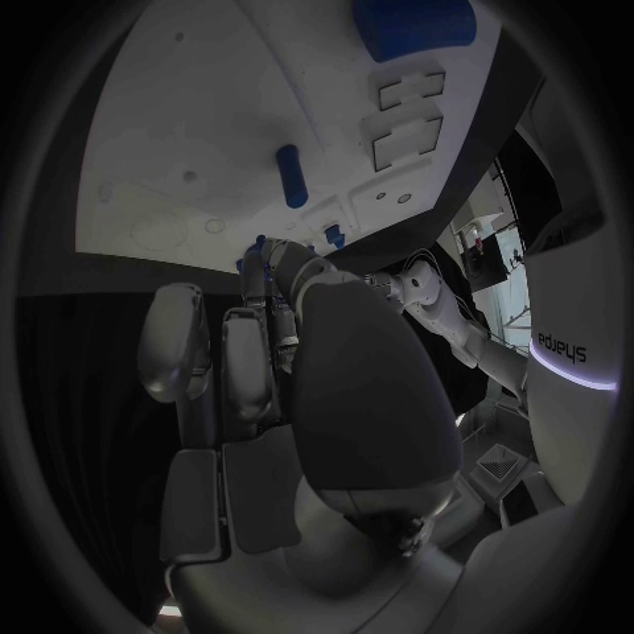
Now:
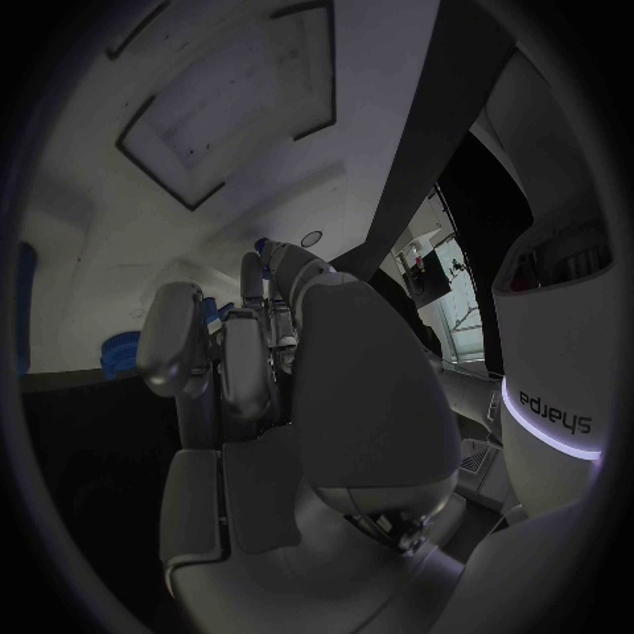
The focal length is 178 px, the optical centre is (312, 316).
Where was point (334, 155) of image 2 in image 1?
[426, 155]
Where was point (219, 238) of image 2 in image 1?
[362, 187]
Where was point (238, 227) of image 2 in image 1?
[374, 183]
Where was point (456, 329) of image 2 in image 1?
[509, 325]
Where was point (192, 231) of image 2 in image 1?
[352, 180]
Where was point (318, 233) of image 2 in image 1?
[408, 195]
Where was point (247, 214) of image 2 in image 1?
[381, 178]
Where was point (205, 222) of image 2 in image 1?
[360, 177]
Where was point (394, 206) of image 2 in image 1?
[455, 185]
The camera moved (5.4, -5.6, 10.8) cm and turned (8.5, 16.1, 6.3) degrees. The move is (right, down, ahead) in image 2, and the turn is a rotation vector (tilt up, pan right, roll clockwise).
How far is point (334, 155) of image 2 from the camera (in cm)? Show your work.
In image 1: (426, 155)
Lens distortion: too large to triangulate
Depth ≈ 9.2 cm
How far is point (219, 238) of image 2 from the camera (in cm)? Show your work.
In image 1: (362, 187)
Lens distortion: too large to triangulate
Depth ≈ 10.6 cm
